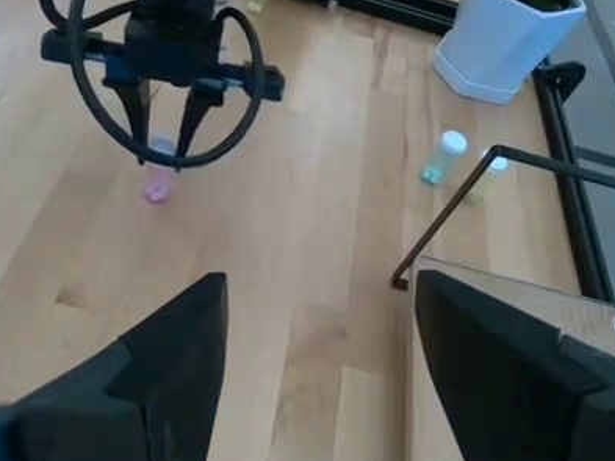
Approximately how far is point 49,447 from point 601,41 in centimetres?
329.8

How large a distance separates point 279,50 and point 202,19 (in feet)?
1.020

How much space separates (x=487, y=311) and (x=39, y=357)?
1.204ft

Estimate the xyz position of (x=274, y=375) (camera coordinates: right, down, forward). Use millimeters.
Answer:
(-26, 114, 406)

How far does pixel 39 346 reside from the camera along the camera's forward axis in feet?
1.217

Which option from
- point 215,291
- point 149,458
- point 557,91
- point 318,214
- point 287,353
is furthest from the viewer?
point 557,91

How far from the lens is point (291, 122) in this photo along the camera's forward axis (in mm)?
572

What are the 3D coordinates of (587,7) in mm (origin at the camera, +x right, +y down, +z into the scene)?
(1606, -1287, 2955)

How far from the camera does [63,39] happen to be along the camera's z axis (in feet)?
1.140

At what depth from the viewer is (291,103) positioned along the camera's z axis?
0.589 metres

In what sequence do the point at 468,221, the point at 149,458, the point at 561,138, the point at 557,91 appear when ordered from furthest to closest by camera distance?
the point at 557,91 > the point at 561,138 > the point at 468,221 > the point at 149,458

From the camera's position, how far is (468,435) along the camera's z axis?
0.093 m

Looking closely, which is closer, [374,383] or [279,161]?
[374,383]

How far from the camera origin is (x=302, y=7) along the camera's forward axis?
71.0cm

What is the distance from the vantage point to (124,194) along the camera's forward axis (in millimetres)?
463

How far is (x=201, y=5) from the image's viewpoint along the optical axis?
346 mm

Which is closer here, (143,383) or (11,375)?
(143,383)

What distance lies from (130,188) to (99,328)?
141mm

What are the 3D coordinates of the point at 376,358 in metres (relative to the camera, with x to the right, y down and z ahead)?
(0.057, 0.107, 0.436)

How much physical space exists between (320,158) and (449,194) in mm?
149

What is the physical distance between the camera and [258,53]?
0.391m

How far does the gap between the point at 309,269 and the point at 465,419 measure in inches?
14.79

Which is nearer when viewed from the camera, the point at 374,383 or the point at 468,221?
the point at 374,383
